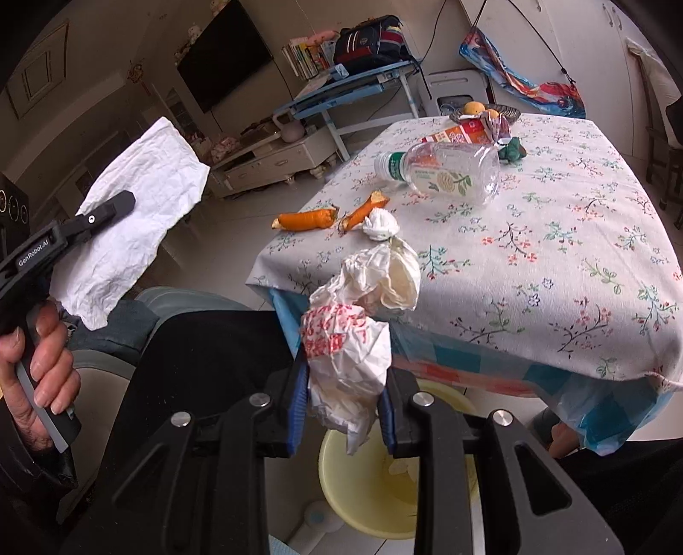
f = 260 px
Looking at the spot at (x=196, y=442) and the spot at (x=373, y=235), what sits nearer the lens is the spot at (x=196, y=442).
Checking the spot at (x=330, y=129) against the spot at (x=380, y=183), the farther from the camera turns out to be the spot at (x=330, y=129).
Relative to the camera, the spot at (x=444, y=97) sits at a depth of 100.1 cm.
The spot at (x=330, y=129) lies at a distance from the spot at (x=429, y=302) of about 168.1 cm.
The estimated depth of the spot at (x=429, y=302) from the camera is 20.3 cm.
